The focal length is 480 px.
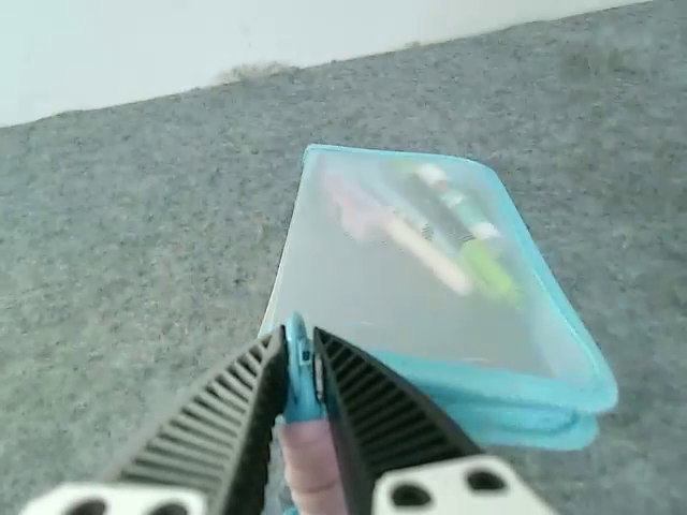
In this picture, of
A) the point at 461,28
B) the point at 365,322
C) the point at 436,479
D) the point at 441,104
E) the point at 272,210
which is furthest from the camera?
the point at 461,28

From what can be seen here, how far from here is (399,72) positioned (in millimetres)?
380

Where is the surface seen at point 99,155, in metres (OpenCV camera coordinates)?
(-0.169, -0.073, 0.338)

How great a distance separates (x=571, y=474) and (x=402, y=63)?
31.1 centimetres

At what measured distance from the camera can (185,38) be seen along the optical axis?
365 millimetres

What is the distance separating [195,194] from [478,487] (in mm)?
268

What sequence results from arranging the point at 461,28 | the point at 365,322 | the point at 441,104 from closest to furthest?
1. the point at 365,322
2. the point at 441,104
3. the point at 461,28

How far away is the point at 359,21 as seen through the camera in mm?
387

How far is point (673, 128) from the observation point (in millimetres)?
319

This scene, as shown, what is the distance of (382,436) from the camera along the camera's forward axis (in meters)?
0.09

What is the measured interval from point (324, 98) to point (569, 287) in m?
0.22

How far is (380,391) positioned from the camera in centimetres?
10.2

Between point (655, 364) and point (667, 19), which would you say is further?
point (667, 19)

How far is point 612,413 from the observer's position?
210 millimetres

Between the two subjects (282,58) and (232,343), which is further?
(282,58)

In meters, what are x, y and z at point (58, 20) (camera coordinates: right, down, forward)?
(-0.198, -0.167, 0.338)

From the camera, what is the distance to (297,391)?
0.407ft

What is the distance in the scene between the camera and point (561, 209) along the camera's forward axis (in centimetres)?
28.3

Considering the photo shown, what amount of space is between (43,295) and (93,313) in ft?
0.11

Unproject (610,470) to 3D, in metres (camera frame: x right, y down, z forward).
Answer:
(0.108, 0.085, 0.196)

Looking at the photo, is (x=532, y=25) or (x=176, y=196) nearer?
(x=176, y=196)

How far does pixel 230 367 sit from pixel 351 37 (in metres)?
0.35

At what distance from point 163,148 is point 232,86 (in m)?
0.08
